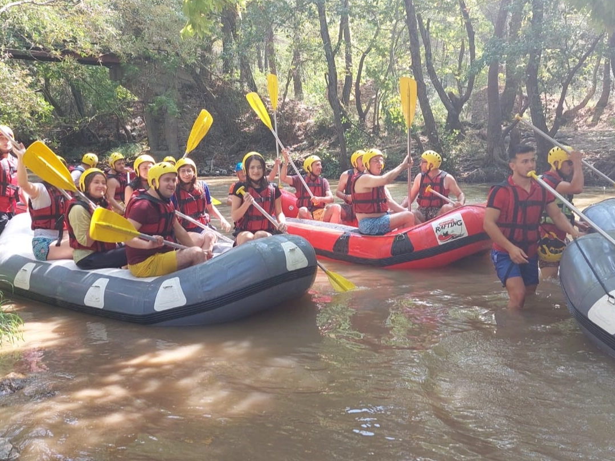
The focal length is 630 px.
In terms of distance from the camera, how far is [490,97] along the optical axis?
1427 centimetres

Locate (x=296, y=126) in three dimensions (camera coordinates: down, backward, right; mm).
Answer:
(-3471, -21076, -363)

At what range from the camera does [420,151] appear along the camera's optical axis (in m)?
16.6

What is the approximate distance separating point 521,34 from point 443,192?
745cm

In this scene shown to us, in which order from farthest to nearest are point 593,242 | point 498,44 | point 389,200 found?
1. point 498,44
2. point 389,200
3. point 593,242

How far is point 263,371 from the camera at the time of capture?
12.1ft

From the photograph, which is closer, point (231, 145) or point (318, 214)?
point (318, 214)

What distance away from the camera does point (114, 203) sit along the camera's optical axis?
5.62m

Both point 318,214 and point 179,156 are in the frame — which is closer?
point 318,214

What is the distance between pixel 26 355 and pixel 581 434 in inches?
129

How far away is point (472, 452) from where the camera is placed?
2.67 metres

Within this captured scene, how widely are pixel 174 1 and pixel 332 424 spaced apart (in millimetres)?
15040

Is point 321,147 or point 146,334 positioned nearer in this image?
point 146,334

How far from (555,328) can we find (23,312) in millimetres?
4080

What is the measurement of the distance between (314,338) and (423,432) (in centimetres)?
150

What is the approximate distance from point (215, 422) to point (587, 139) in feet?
52.4

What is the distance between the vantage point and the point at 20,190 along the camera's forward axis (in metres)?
7.61

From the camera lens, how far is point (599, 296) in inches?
142

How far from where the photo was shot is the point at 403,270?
624cm

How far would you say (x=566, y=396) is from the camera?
124 inches

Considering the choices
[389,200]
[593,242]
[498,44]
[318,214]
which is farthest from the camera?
[498,44]

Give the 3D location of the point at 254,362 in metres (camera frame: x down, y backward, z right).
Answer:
(0.80, -3.85, -0.32)

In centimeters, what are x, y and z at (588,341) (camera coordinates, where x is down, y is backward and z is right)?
(70, -392, 177)
